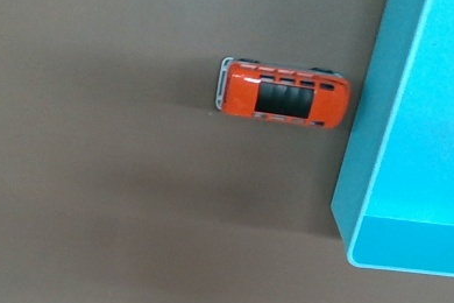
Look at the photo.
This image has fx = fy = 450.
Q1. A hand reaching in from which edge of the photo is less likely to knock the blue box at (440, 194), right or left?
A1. left

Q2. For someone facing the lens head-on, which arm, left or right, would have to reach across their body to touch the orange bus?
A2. right

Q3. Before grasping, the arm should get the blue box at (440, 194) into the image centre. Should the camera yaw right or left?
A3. right

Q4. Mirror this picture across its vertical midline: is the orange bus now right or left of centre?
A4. left

